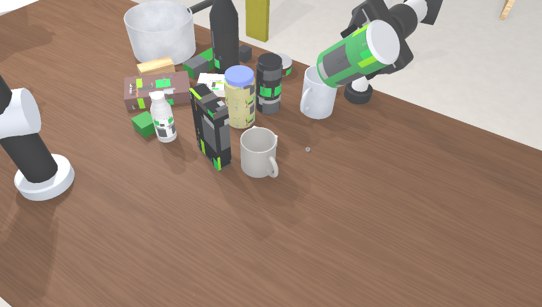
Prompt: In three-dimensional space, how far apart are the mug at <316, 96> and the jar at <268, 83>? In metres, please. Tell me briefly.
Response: The mug at <316, 96> and the jar at <268, 83> sit about 0.126 metres from each other.

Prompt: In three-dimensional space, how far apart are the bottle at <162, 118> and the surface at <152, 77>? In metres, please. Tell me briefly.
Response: The bottle at <162, 118> and the surface at <152, 77> sit about 0.231 metres from each other.

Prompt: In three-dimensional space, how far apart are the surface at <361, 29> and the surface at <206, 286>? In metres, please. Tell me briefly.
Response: The surface at <361, 29> and the surface at <206, 286> sit about 0.502 metres from each other.

